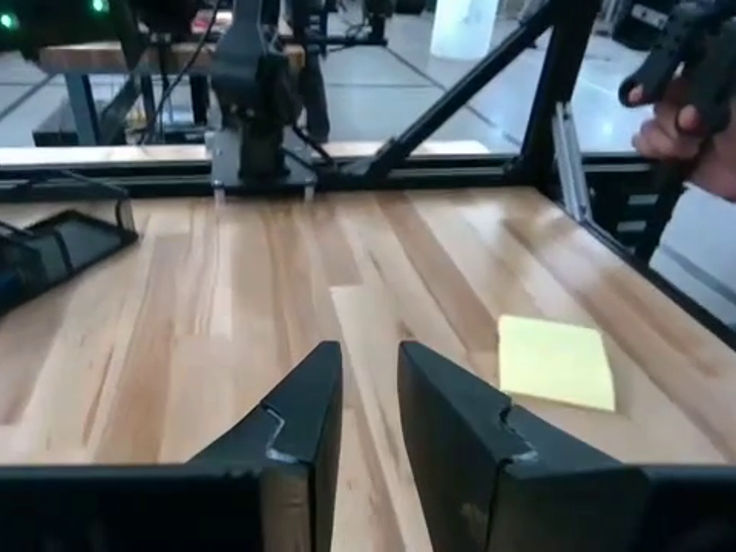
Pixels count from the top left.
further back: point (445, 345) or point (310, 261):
point (310, 261)
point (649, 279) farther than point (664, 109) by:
11.9 cm
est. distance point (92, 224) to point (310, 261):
23.7 cm
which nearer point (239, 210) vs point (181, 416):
point (181, 416)
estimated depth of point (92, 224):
50.3 cm
